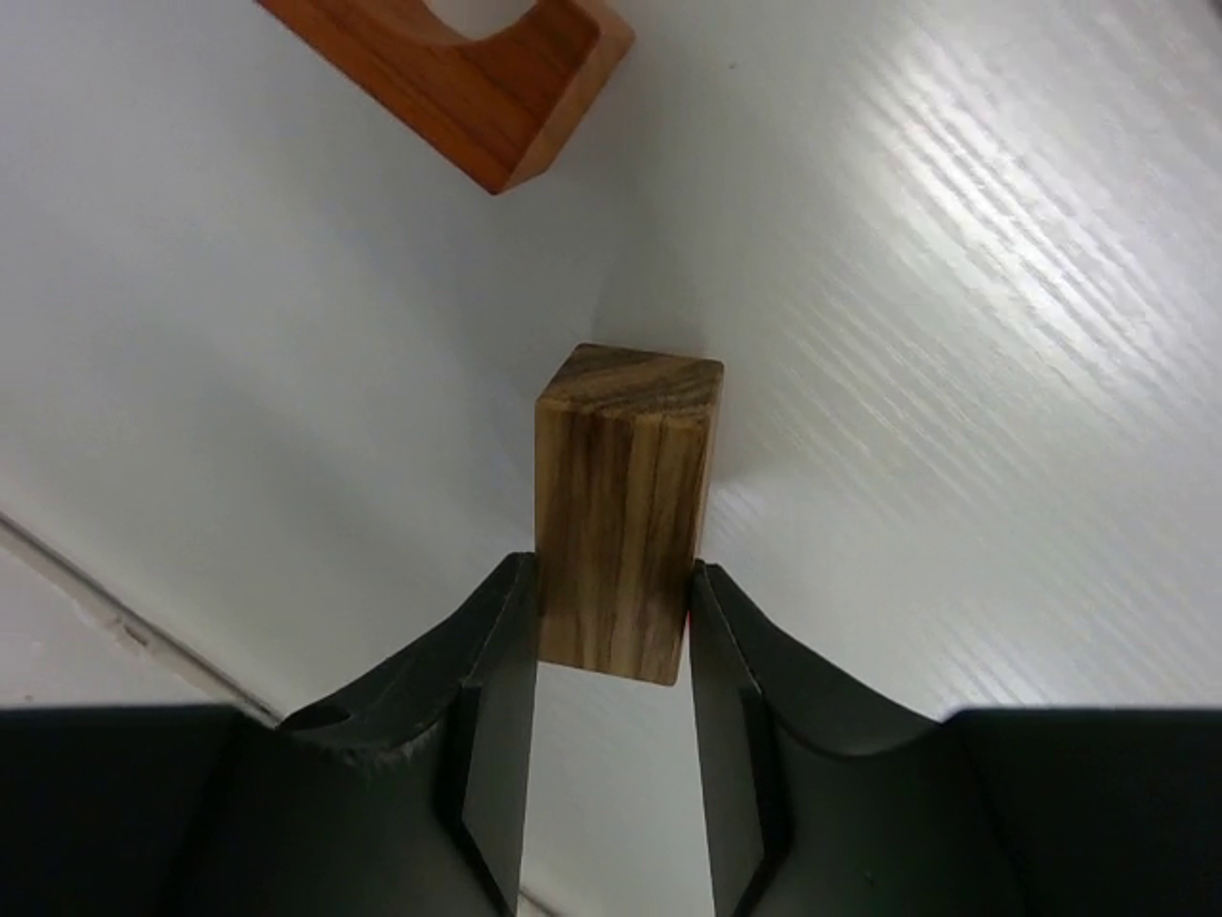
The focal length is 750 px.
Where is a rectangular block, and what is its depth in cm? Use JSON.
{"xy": [625, 419], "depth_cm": 12.2}
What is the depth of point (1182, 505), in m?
0.150
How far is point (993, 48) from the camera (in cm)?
12.1
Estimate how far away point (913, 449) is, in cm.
15.6
